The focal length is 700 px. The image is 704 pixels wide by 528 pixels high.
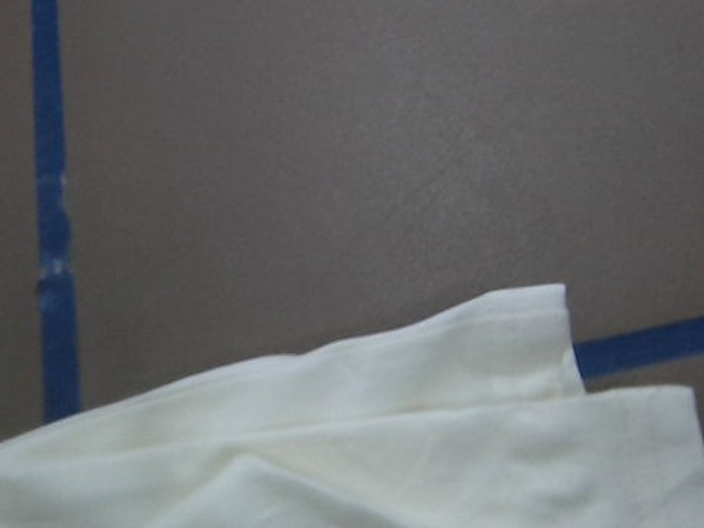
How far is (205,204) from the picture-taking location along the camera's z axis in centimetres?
21.6

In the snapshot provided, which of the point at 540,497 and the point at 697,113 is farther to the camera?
the point at 697,113

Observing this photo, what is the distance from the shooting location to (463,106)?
0.235m

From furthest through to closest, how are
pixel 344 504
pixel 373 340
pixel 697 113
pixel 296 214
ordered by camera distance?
pixel 697 113
pixel 296 214
pixel 373 340
pixel 344 504

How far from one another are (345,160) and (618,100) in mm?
94

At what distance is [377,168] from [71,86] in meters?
0.112

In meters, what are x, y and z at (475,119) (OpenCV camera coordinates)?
(0.041, -0.048, 0.233)

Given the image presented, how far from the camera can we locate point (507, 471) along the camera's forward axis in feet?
0.572

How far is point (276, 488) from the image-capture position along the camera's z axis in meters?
0.171

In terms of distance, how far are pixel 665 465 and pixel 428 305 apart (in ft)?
0.233

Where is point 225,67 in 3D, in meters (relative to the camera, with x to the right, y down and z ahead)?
(-0.045, -0.070, 0.243)

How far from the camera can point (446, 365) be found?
187 millimetres

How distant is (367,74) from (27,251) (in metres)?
0.126

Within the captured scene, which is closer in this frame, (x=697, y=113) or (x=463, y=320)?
(x=463, y=320)

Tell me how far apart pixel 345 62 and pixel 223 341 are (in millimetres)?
110

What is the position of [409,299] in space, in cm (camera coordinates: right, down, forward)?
(1.6, 1.0, 20.2)

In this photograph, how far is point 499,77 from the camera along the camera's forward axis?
242 millimetres

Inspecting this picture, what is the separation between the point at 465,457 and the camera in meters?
0.176

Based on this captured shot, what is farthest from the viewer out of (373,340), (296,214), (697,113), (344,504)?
(697,113)

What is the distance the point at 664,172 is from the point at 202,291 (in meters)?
0.148

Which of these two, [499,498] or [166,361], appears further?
[166,361]

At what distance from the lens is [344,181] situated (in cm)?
22.1

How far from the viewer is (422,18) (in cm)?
25.4
